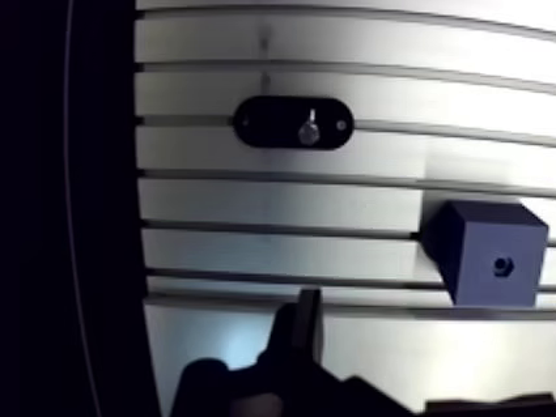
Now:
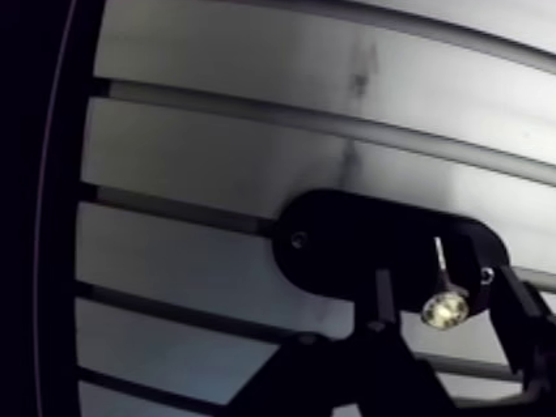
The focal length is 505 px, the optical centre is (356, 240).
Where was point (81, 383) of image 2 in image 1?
[144, 230]
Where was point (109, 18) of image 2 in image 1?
[138, 33]
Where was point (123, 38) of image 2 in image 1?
[147, 41]
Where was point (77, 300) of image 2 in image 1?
[139, 178]
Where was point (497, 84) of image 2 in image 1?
[332, 29]
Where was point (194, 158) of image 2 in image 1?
[192, 93]
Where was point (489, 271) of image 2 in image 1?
[343, 122]
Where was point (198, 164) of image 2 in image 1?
[194, 95]
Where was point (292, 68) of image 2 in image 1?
[231, 42]
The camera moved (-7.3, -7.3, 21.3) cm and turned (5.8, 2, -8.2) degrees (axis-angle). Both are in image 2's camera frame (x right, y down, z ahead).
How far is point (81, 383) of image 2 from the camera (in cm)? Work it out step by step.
Match in image 1: (144, 230)
Lens distortion: too large to triangulate
Depth by eye ≈ 23.5 cm
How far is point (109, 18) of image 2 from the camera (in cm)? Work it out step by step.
Match in image 1: (138, 33)
Lens distortion: too large to triangulate
Depth by eye ≈ 19.2 cm
